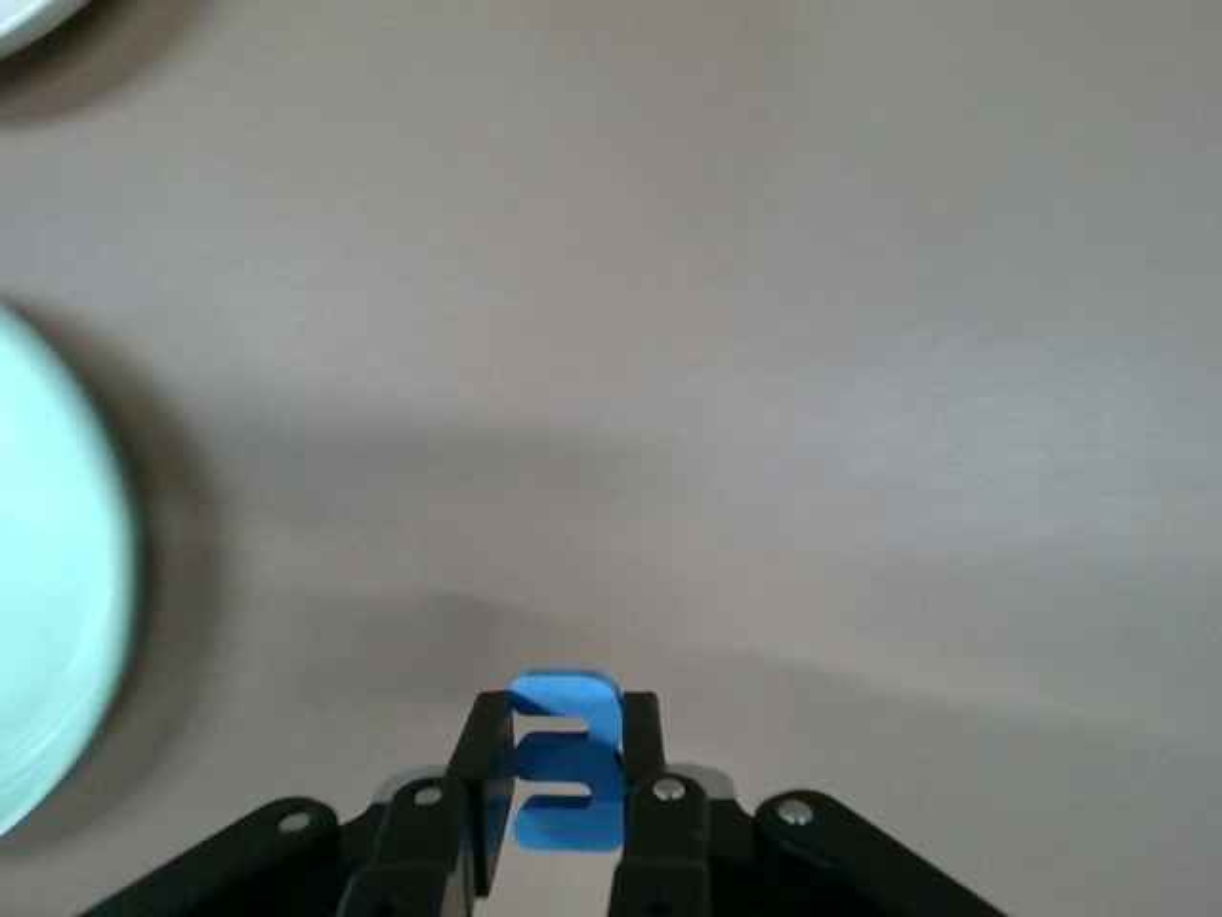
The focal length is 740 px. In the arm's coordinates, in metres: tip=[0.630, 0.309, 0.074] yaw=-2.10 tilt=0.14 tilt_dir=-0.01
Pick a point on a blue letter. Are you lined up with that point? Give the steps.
Blue letter: pixel (568, 763)
Spot straight below the gripper: (566, 730)
Offset right in the image ≈ 0.003 m
Offset up in the image ≈ -0.001 m
Image right, in the arm's axes = (cos(yaw), sin(yaw)) = (cos(-2.10), sin(-2.10)) = (-0.505, -0.863)
Image up, in the arm's axes = (-sin(yaw), cos(yaw)) = (0.863, -0.505)
Move = offset right × image right + offset up × image up = 0.003 × (-0.505, -0.863) + (-0.001) × (0.863, -0.505) = (-0.002, -0.002) m
New position = tip + move = (0.630, 0.309) + (-0.002, -0.002) = (0.628, 0.307) m
Distance to move = √((-0.002)² + (-0.002)²) = 0.003 m
Lined up (within 0.02 m)? 0.003 < 0.02, so yes
